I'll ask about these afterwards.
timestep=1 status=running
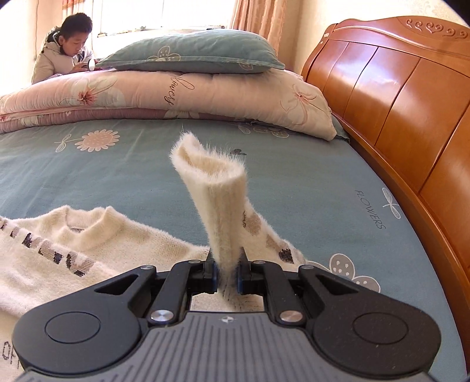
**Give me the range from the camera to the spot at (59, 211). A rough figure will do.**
0.32 m

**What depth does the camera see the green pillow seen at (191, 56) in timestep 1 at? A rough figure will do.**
0.63 m

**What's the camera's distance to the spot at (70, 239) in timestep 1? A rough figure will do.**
0.29 m

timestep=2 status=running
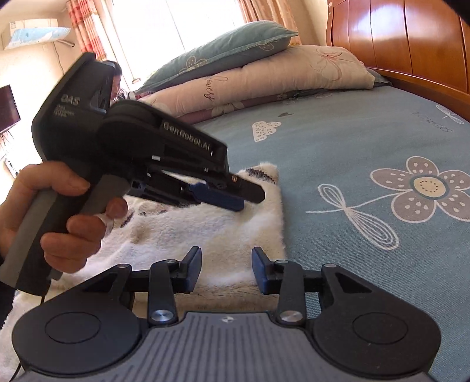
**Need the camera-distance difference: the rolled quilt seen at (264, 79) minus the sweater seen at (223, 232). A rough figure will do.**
0.44 m

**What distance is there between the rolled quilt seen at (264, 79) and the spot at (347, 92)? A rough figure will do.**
0.28 m

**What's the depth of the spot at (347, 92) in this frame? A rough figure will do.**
0.58 m

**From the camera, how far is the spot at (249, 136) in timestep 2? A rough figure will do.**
0.46 m

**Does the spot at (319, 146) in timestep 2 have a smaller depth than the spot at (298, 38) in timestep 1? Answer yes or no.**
yes

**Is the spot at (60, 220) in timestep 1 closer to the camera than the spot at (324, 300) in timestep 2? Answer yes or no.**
no

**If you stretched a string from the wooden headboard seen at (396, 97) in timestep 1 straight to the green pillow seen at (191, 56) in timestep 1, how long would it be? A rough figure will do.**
0.71 m

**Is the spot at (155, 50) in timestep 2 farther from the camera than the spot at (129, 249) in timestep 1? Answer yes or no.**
yes

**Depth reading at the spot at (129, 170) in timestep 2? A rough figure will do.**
0.14 m

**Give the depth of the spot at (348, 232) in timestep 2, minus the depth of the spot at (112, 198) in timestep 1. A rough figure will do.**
-0.20 m

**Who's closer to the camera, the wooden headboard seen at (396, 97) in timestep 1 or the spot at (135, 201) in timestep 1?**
the spot at (135, 201) in timestep 1

